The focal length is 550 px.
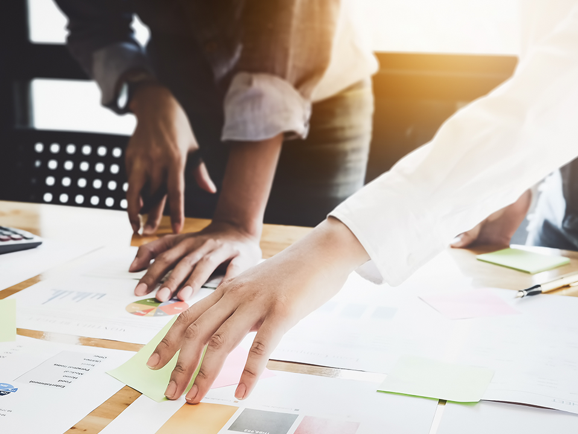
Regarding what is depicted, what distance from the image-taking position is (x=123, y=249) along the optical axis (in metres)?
0.82

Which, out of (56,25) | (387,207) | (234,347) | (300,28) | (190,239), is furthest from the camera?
(56,25)

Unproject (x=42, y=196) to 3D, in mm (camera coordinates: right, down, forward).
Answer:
(-693, -57, 1564)

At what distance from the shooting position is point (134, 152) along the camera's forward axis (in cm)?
134

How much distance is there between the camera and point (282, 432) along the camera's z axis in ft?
1.13

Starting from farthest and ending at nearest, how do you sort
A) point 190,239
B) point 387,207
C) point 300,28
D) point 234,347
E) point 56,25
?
point 56,25 > point 300,28 > point 190,239 > point 387,207 > point 234,347

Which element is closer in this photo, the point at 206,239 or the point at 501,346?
the point at 501,346

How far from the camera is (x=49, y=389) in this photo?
0.40m

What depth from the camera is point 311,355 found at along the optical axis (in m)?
0.46

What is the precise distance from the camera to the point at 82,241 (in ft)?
2.82

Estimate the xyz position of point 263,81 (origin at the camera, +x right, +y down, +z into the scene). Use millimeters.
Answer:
(-48, -259, 1060)

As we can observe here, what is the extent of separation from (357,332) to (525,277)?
0.97 feet

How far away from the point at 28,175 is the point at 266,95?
881mm

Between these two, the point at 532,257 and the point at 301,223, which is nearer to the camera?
the point at 532,257

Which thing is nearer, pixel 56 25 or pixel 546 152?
pixel 546 152

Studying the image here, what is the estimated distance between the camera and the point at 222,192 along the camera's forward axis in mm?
1083

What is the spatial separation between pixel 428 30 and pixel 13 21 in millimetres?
1112

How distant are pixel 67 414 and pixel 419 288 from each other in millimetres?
410

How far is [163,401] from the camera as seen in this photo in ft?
1.27

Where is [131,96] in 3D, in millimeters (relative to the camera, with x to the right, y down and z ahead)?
(-388, -297, 1372)

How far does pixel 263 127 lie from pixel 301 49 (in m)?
0.17

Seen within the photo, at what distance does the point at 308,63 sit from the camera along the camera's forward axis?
1.12 metres

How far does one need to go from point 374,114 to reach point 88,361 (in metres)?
1.01
